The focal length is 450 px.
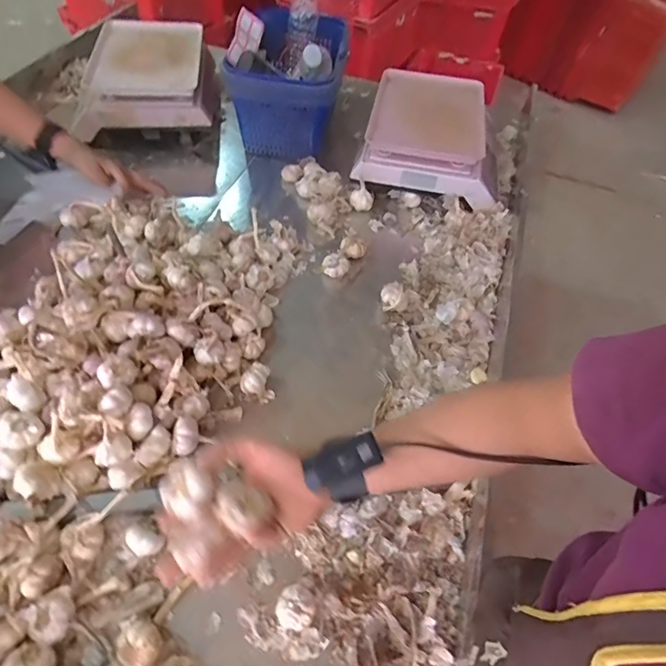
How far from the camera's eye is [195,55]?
3.050ft

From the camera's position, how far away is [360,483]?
16.00 inches

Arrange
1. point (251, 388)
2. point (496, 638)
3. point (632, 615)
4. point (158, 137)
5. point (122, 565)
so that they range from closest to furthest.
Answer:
point (632, 615) → point (496, 638) → point (122, 565) → point (251, 388) → point (158, 137)

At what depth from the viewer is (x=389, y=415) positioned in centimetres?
61.5

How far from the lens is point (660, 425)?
235 mm

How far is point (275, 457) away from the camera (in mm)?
412

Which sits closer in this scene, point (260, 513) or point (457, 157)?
point (260, 513)

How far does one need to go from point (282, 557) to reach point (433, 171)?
62.7cm

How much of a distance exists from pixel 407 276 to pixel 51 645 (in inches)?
25.04

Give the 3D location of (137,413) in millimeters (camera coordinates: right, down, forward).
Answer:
(-239, 99, 547)

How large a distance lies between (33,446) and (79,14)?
172.3cm

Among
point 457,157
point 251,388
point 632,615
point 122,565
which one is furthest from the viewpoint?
point 457,157

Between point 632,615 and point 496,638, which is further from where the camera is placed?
point 496,638

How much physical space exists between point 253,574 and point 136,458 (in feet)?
0.631

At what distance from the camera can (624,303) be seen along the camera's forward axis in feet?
4.315

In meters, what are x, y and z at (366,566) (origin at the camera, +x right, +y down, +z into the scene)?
(0.038, 0.266, 0.508)

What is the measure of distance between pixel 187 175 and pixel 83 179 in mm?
215

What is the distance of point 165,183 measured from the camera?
90.6 cm

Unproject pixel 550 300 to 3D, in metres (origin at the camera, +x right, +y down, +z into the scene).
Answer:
(0.680, -0.102, 1.397)

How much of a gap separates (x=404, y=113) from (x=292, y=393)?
0.534 m

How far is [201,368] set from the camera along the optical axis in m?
0.613

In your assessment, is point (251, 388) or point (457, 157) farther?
point (457, 157)

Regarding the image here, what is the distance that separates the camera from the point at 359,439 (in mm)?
383
